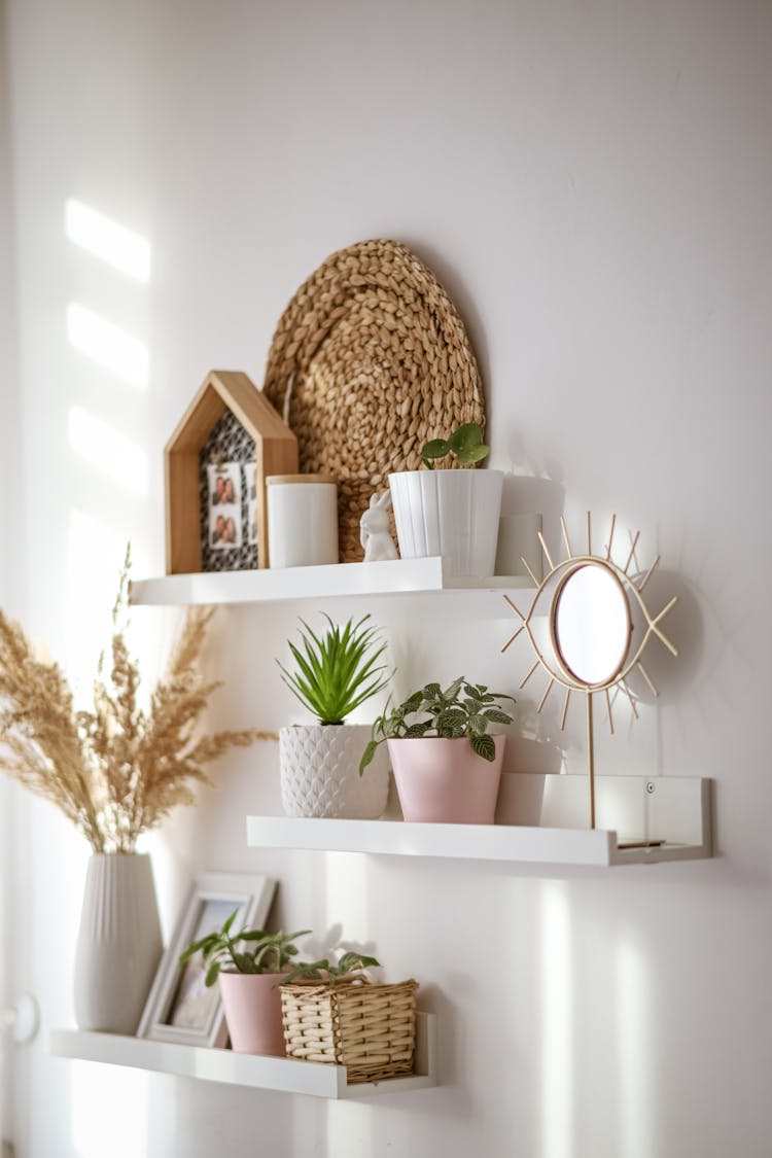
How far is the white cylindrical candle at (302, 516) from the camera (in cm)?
263.4
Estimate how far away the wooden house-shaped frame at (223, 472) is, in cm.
275.7
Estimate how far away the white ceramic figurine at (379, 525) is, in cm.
255.8
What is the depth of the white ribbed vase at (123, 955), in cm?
280.8
